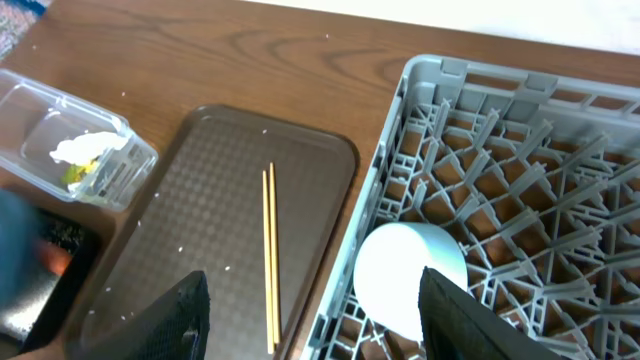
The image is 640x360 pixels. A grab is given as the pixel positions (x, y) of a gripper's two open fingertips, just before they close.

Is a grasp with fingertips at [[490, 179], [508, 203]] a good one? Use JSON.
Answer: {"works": false, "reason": "misses"}

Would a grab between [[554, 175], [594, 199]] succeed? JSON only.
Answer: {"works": false, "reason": "misses"}

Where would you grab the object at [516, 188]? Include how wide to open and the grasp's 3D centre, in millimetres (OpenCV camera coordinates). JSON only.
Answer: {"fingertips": [[511, 171], [537, 192]], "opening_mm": 36, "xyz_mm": [245, 5, 381]}

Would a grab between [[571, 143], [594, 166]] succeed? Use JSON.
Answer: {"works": true}

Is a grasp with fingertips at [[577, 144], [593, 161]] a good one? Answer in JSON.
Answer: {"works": true}

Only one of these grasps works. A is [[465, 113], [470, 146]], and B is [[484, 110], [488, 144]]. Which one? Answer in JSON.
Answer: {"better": "B", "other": "misses"}

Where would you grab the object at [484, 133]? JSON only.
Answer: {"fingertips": [[472, 127], [499, 127]]}

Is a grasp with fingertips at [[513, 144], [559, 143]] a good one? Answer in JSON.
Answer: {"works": true}

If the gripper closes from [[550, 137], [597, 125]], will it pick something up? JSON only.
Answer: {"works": false, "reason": "misses"}

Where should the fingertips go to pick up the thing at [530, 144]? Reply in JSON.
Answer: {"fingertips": [[522, 121], [547, 155]]}

